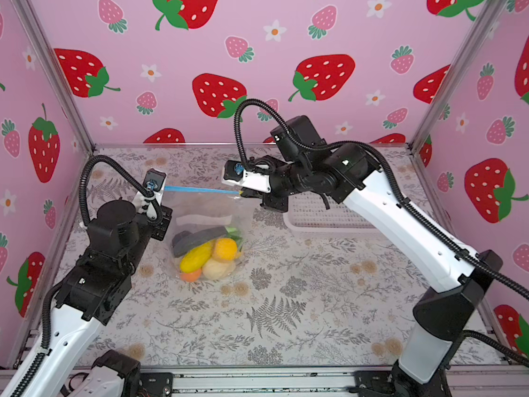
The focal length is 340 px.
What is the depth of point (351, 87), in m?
1.10
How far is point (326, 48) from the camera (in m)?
1.00
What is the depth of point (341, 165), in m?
0.50
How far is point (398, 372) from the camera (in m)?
0.67
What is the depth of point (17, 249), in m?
0.84
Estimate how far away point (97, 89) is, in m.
1.09
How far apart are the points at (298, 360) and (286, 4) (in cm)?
88.8
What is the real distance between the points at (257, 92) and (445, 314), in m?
0.82
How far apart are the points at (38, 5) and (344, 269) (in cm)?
107.2
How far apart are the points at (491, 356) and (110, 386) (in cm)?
85.1
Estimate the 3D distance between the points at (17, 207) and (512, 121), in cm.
124.5
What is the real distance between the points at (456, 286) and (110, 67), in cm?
102.0
